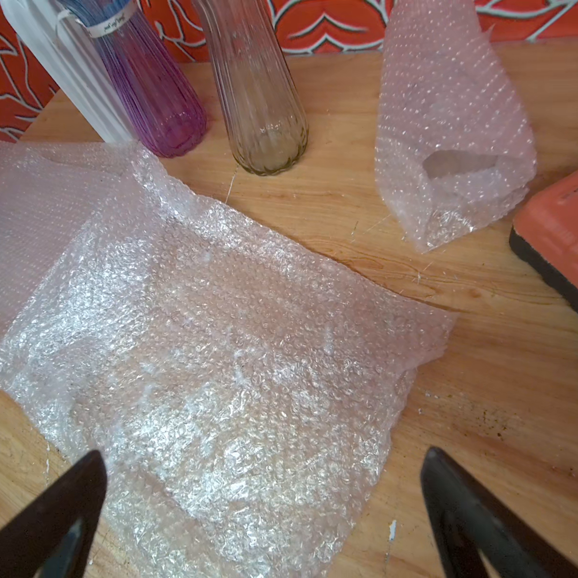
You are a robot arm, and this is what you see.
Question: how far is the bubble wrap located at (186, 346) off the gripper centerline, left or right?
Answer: 8.7 centimetres left

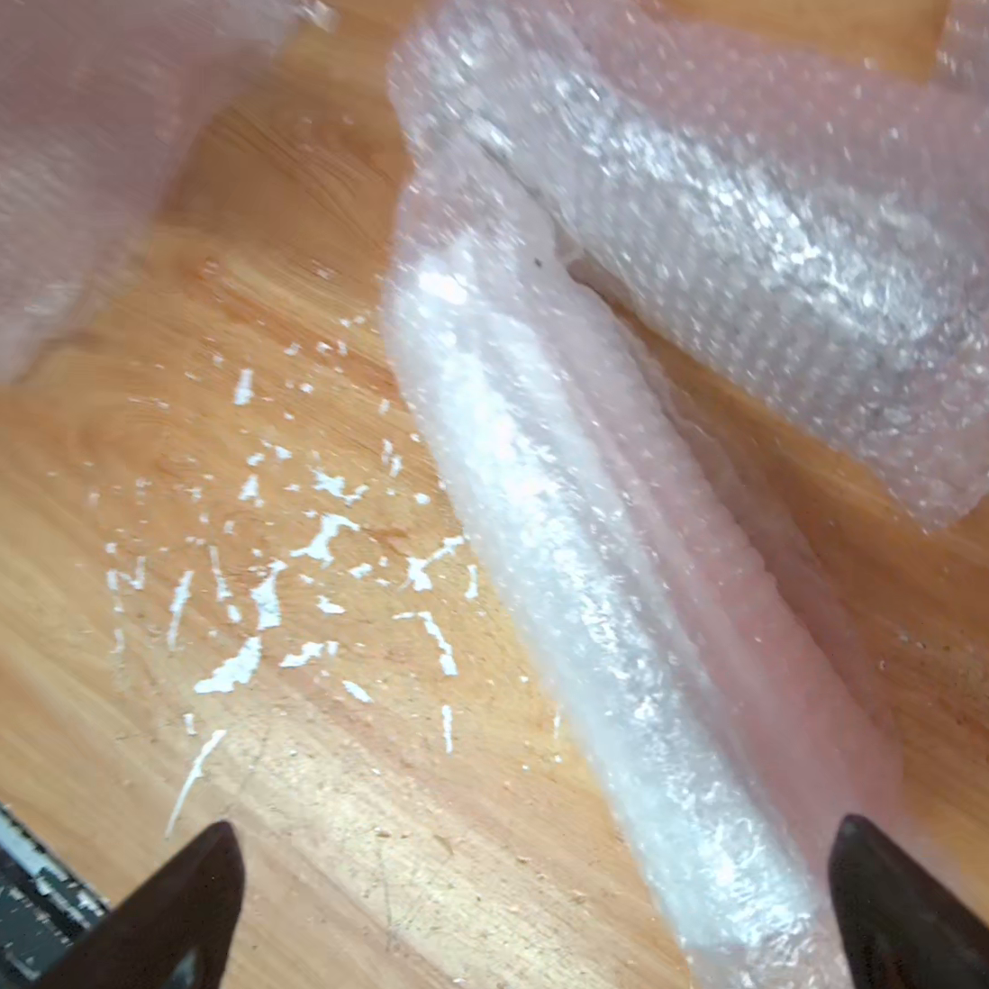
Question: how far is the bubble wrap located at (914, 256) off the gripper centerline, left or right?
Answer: 11.1 centimetres right

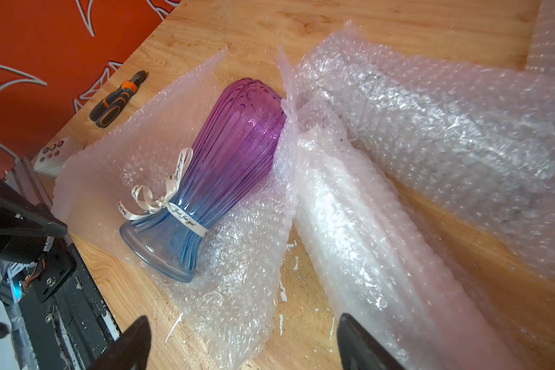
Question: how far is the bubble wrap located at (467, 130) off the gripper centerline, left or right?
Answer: 16.4 centimetres right

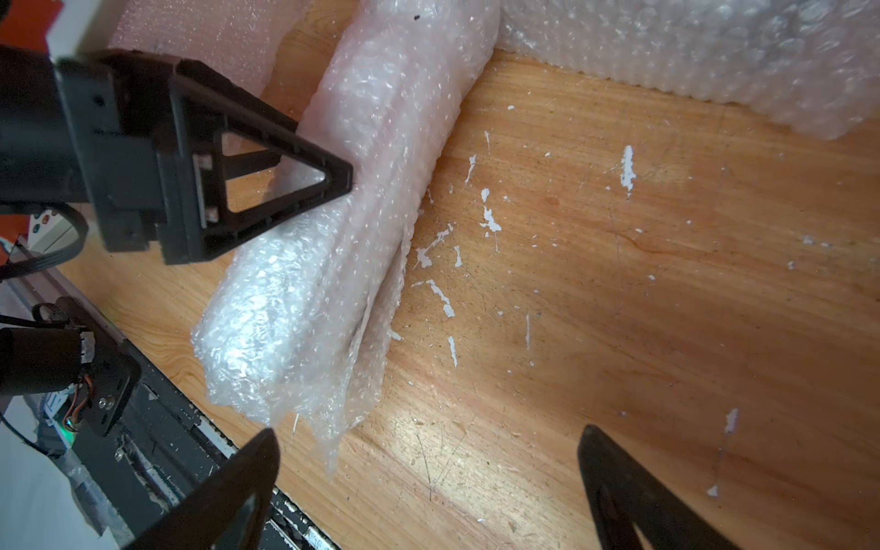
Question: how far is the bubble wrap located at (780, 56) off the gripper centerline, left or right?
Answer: 14.5 centimetres right

